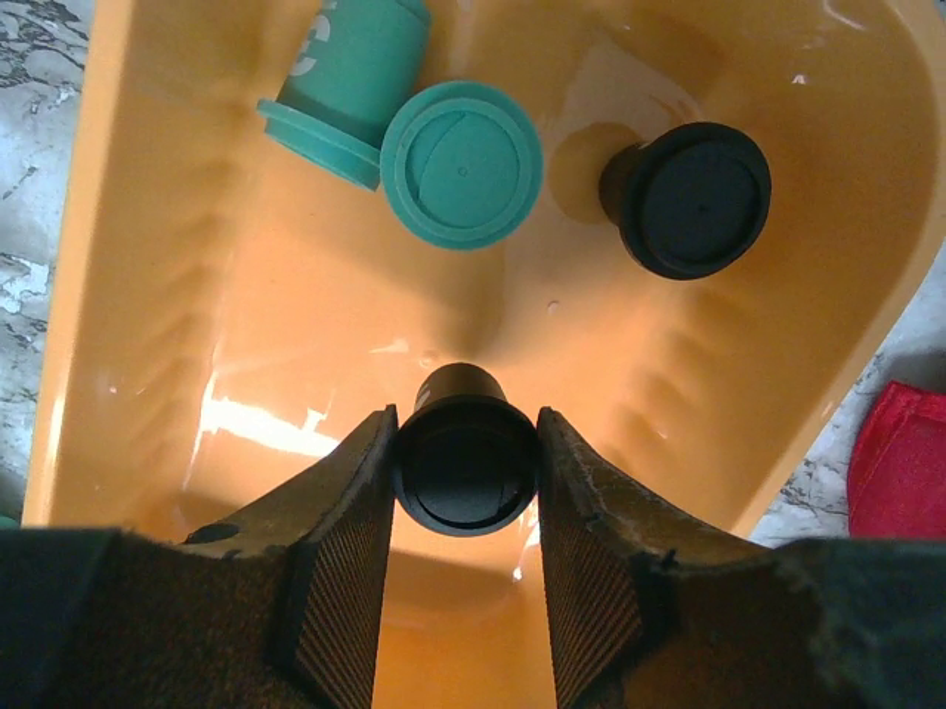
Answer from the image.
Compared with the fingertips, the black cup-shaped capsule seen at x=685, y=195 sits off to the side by 53 mm right.
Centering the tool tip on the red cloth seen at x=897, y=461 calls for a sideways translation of 157 mm right.
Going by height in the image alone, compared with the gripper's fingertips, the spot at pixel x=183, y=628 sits lower.
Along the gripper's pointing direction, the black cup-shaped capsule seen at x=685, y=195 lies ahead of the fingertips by 32 mm.
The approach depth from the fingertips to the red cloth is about 22 mm.
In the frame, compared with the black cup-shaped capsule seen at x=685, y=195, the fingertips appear lower.
